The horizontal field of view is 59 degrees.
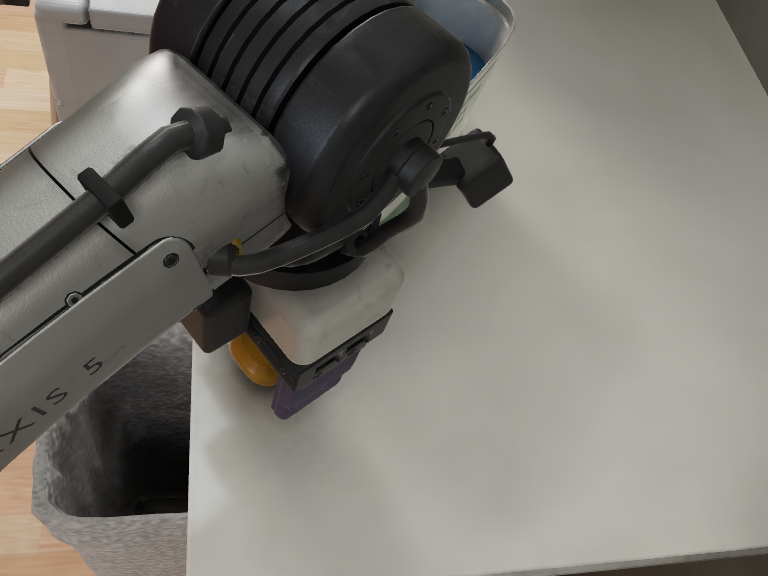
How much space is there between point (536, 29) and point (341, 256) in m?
0.443

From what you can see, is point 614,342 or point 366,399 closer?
point 366,399

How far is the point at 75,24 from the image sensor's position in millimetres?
650

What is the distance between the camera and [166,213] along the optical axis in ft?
0.532

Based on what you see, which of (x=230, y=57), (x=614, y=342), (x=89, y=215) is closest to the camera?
(x=89, y=215)

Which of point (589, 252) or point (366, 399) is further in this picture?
point (589, 252)

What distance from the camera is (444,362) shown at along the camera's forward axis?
409 millimetres

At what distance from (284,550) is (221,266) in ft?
0.673

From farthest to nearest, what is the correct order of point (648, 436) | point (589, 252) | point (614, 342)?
point (589, 252), point (614, 342), point (648, 436)

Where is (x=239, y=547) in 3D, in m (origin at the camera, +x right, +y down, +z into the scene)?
(-0.071, 0.127, 0.331)

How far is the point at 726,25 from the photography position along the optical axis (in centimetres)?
67.7

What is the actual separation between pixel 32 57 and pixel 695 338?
5.707 ft

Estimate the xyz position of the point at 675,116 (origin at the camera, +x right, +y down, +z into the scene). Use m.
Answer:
(0.251, -0.147, 0.583)

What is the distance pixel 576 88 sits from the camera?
573 mm

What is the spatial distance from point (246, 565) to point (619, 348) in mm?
267

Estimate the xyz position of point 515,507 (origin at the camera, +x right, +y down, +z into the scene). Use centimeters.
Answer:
(7.2, 12.1, 37.3)

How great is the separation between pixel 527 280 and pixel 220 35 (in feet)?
1.036

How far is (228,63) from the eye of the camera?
0.589 feet

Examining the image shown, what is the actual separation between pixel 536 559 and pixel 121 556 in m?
0.507

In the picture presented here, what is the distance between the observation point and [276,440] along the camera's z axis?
362 mm

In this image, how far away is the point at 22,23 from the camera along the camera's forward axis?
173.0cm

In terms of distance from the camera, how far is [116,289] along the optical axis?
6.32 inches

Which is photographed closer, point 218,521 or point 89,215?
point 89,215
